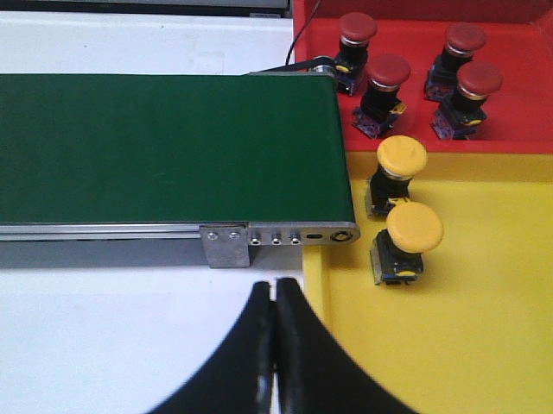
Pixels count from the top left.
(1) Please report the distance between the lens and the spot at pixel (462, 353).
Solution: 317 millimetres
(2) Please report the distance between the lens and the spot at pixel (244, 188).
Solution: 311 millimetres
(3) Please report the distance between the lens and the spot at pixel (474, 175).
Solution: 400 millimetres
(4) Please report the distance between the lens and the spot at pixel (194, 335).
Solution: 324 millimetres
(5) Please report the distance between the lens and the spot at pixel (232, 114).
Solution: 351 millimetres
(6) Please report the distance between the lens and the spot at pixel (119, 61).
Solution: 487 millimetres
